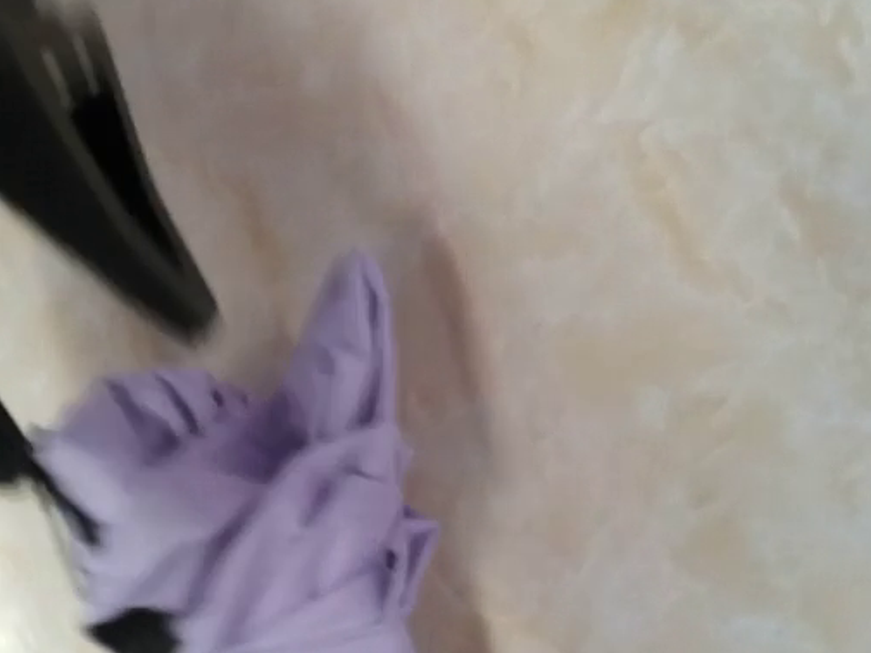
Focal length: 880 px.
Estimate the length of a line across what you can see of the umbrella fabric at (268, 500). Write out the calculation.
Physical size ≈ 8.3 cm
Endpoints: (72, 542), (404, 472)
Size in the image = √((404 - 72)² + (542 - 472)²) = 339 px
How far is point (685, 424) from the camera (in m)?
0.271
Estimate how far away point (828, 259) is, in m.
0.293
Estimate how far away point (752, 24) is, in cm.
34.0
